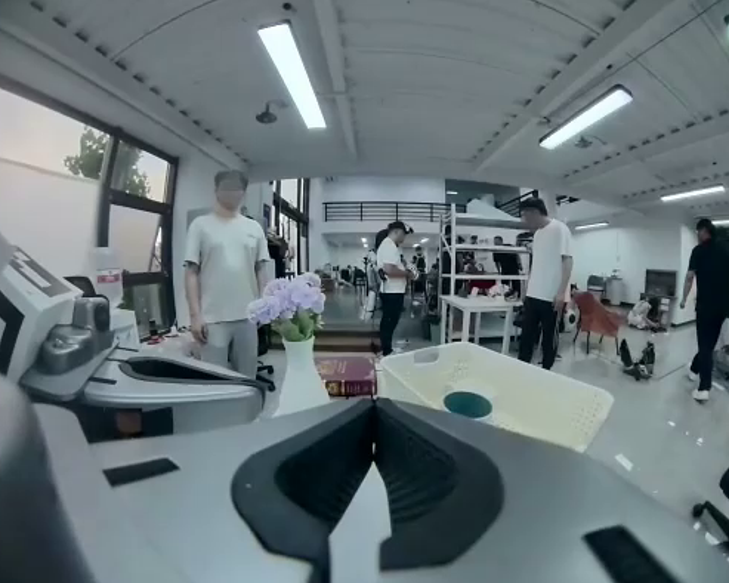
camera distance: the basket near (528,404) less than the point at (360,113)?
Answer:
yep
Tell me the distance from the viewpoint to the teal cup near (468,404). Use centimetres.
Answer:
approximately 31.0 cm
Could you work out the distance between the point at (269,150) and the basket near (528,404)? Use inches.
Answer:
approximately 152.9 in
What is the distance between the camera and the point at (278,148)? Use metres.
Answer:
approximately 2.898 m
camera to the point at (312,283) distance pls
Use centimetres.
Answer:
approximately 41.4 cm
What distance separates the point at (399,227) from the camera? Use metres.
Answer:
approximately 2.415 m
